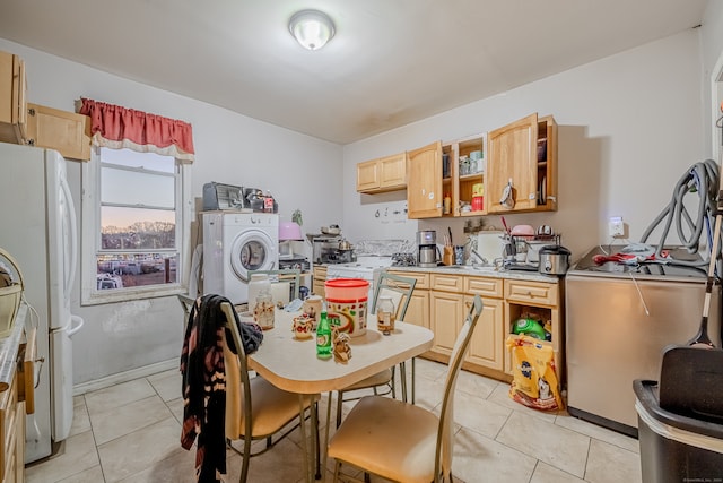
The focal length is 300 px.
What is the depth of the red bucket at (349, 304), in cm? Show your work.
Endpoints: (351, 277), (351, 337)
Physical span ≈ 27.8 cm
Apparent span = 337 - 277 = 60 px
Distance = focal length * physical span / apparent span = 300 * 27.8 / 60 = 139.0 cm
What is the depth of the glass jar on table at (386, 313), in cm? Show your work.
Endpoints: (385, 296), (385, 335)
Physical span ≈ 19.8 cm
Apparent span = 335 - 296 = 39 px
Distance = focal length * physical span / apparent span = 300 * 19.8 / 39 = 152.3 cm
